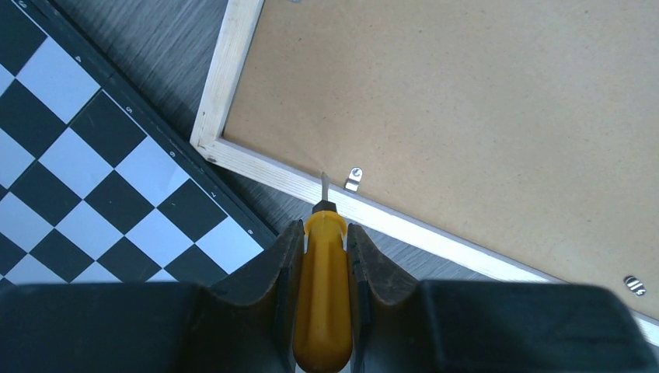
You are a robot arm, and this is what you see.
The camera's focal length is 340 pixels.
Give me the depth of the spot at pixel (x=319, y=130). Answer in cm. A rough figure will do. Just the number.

21

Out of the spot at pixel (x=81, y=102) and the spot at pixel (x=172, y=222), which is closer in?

spot at pixel (x=81, y=102)

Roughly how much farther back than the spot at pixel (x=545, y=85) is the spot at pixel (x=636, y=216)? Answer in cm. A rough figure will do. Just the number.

3

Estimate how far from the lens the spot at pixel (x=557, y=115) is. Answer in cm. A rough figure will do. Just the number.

20

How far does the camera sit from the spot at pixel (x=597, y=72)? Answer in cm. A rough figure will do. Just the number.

19

